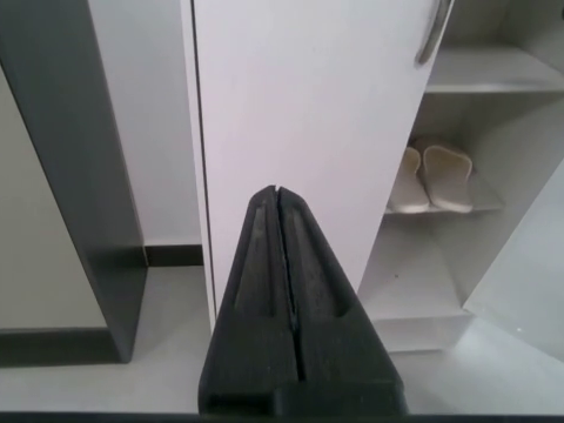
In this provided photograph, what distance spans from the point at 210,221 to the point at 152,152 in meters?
0.300

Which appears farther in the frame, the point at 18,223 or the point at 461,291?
the point at 461,291

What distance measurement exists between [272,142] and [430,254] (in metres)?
0.534

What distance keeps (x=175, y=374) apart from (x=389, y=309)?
1.423 feet

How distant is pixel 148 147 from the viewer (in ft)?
2.374

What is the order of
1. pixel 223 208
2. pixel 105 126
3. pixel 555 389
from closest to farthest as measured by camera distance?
1. pixel 223 208
2. pixel 105 126
3. pixel 555 389

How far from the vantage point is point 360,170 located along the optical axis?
48.6 centimetres

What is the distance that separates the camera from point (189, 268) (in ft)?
3.063

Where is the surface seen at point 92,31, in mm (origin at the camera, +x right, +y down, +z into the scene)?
(-297, -283, 570)

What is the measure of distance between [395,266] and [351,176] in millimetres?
378

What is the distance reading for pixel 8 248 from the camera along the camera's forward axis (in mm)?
496

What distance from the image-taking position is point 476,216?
2.335ft

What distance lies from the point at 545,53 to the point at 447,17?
0.920ft

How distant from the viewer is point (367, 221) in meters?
0.544

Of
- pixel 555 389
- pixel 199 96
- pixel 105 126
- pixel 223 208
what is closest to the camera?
pixel 199 96

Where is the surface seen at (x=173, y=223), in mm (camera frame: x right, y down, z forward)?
(-251, 29, 857)

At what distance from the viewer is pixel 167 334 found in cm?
79.7

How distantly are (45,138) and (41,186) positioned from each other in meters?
0.063

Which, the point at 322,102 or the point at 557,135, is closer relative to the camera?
the point at 322,102

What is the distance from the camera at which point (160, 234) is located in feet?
2.863

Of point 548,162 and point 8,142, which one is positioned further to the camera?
point 548,162

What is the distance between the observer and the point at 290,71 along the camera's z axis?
1.285 feet

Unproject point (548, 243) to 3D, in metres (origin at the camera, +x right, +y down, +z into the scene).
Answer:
(0.388, 0.048, 0.592)
